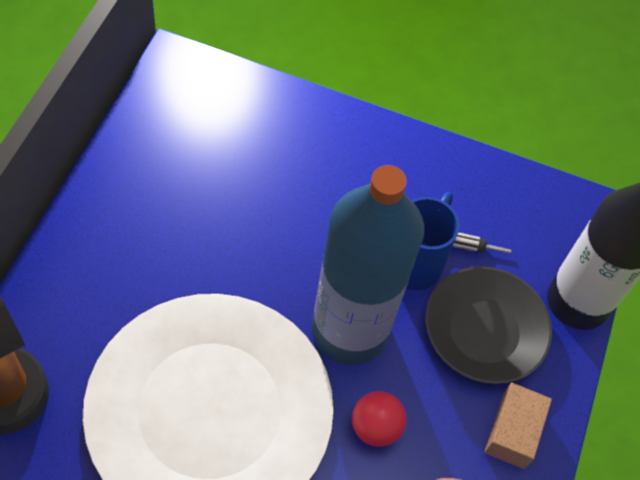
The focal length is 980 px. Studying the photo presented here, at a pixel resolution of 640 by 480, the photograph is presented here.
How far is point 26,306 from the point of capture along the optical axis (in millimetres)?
1089

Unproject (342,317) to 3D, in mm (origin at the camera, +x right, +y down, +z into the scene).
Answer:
(23, 78, 988)

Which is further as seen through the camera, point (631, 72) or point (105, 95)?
point (631, 72)

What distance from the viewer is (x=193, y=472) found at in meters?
1.009

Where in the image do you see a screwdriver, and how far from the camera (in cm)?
(475,244), 115.6 cm

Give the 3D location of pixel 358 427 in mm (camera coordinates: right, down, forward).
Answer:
(40, 194, 1011)

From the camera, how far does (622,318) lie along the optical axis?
6.981ft

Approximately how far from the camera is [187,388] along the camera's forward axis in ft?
3.454

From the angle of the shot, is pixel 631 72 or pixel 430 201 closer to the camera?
pixel 430 201

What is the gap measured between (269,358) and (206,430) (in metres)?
0.105

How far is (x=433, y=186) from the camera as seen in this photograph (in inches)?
47.66

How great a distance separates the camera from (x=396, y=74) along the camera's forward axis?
2.411m

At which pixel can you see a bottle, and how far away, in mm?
[366,268], 887 mm

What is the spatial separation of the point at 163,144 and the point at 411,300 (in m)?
0.362

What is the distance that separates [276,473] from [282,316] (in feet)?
0.577

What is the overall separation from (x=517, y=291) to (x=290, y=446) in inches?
12.61

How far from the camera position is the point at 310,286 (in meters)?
1.129

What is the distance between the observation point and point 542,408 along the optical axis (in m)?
1.037

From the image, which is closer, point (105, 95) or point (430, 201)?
point (430, 201)
